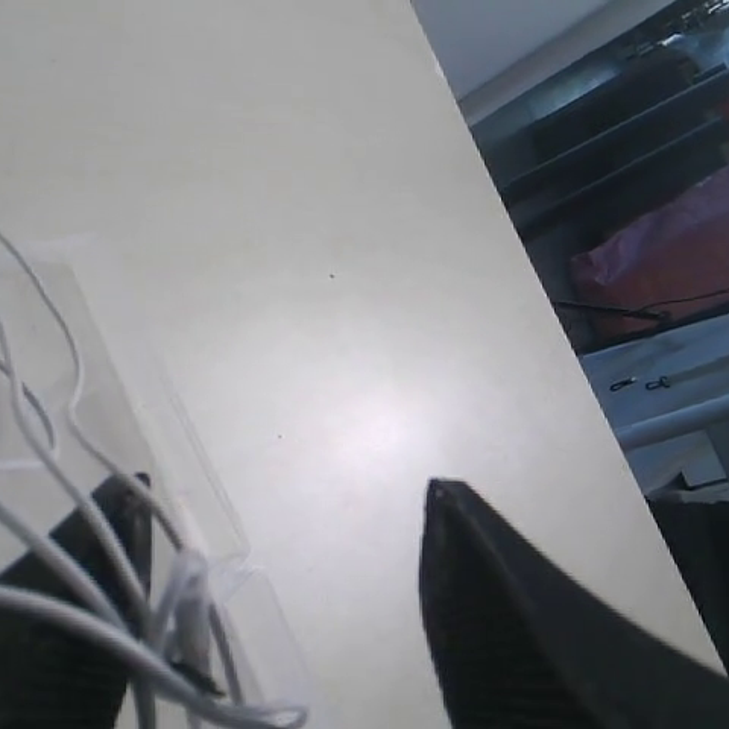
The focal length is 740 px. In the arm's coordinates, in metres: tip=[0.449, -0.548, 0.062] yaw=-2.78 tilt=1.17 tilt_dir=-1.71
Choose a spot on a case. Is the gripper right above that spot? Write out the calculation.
Case: at (161, 442)
Spot straight below the gripper: (35, 604)
Offset right in the image ≈ 0.030 m
Offset up in the image ≈ 0.048 m
Image right, in the arm's axes = (cos(yaw), sin(yaw)) = (cos(-2.78), sin(-2.78)) = (-0.935, -0.354)
Image up, in the arm's axes = (-sin(yaw), cos(yaw)) = (0.354, -0.935)
Move = offset right × image right + offset up × image up = 0.030 × (-0.935, -0.354) + 0.048 × (0.354, -0.935) = (-0.011, -0.056) m
Target = tip + move = (0.449, -0.548) + (-0.011, -0.056) = (0.438, -0.604) m
Distance to move = √((-0.011)² + (-0.056)²) = 0.057 m
Lined up (within 0.02 m)? 0.057 ≥ 0.02, so no
